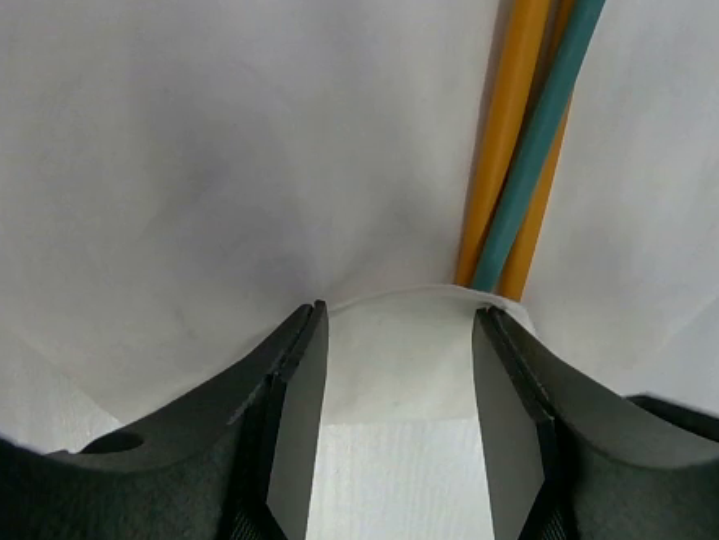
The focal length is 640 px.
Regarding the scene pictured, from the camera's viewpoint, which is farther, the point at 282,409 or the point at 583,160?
the point at 583,160

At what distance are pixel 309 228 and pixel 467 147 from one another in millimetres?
43

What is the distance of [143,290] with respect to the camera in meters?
0.139

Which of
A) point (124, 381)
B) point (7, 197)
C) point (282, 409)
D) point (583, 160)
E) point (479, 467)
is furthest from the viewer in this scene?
point (479, 467)

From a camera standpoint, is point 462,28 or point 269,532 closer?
point 269,532

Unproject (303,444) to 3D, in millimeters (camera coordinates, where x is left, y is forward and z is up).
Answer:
(10, 118, -32)

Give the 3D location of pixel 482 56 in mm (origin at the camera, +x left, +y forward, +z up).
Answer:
(-28, 142, 49)

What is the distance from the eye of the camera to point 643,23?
0.155 meters

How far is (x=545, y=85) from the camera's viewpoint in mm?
144

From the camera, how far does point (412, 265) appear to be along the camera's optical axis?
0.164m

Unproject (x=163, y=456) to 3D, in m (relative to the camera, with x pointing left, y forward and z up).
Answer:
(0.021, 0.070, -0.020)

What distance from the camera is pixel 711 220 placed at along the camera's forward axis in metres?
0.202

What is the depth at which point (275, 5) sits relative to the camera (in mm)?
121

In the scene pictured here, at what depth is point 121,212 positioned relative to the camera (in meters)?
0.130

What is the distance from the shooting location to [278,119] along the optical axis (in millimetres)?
132

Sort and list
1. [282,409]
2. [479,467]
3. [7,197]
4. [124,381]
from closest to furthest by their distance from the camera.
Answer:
1. [282,409]
2. [7,197]
3. [124,381]
4. [479,467]

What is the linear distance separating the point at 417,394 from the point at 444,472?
45 millimetres

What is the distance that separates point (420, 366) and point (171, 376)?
6.4cm

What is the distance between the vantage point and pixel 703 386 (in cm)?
25.0

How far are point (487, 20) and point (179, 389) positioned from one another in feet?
0.363

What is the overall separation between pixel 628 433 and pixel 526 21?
9.4 cm

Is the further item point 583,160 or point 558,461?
point 583,160

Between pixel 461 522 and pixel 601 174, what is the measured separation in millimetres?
132
